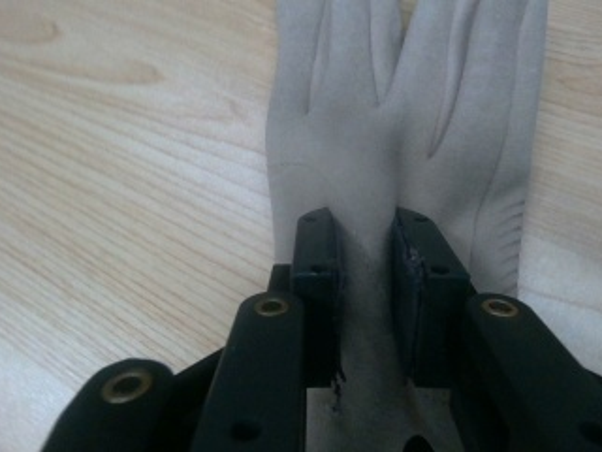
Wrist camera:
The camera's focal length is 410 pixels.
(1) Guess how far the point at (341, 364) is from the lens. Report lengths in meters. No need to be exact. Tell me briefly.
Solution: Its depth is about 0.08 m.
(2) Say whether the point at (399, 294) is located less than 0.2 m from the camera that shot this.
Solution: yes
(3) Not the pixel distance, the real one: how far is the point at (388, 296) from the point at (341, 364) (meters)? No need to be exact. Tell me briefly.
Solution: Best guess: 0.02 m.
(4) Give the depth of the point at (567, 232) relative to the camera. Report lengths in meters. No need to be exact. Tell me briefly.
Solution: Roughly 0.11 m from the viewpoint.
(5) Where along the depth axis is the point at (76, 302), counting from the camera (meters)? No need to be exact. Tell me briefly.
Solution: Roughly 0.12 m from the viewpoint.
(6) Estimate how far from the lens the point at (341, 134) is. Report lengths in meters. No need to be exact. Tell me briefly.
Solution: The camera is 0.10 m from the point at (341, 134).
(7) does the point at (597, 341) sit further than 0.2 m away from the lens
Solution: no
